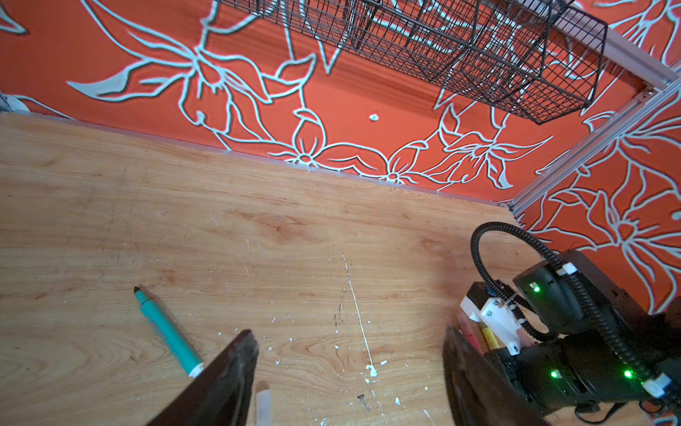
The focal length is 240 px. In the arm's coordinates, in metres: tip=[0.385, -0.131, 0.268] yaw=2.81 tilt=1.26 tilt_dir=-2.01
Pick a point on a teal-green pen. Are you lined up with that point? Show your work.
Teal-green pen: at (190, 361)
Going straight down, the gripper lands at: (267, 417)
Gap right in the picture ≈ -0.092 m
Gap up in the picture ≈ 0.041 m
Picture right, in the arm's axes = (cos(yaw), sin(yaw)) = (cos(2.81), sin(2.81)) = (-0.946, 0.326)
Picture up, in the arm's axes = (-sin(yaw), cos(yaw)) = (-0.326, -0.946)
Move = gap right · picture right + gap up · picture up = -0.092 · (-0.946, 0.326) + 0.041 · (-0.326, -0.946) = (0.074, -0.069) m
Goal = tip + move = (0.385, -0.131) + (0.074, -0.069) = (0.459, -0.200) m
Length of the move = √(0.074² + (-0.069)²) = 0.101 m
Lined up (within 0.02 m)? 0.101 ≥ 0.02, so no
